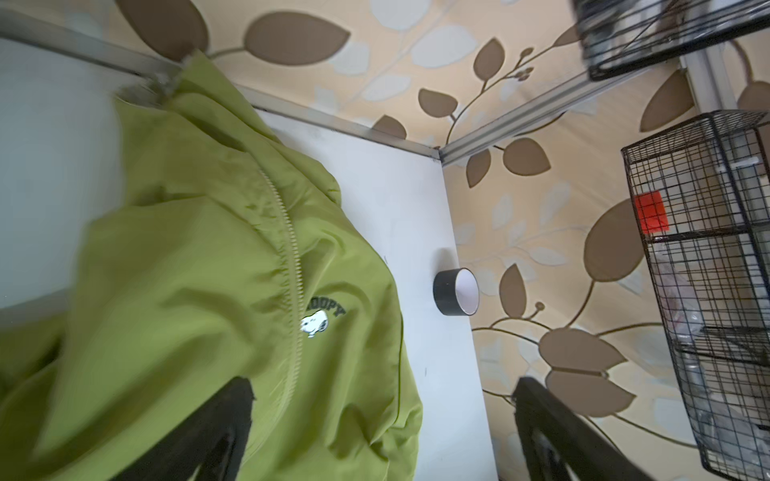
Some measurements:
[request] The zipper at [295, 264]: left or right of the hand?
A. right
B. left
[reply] B. left
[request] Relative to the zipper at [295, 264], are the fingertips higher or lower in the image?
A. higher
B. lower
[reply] B. lower
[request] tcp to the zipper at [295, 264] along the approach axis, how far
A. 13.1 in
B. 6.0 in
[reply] B. 6.0 in
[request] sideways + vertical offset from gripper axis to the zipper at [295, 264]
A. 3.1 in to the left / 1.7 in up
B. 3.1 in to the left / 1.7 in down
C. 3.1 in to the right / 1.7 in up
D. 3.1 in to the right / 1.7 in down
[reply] B. 3.1 in to the left / 1.7 in down
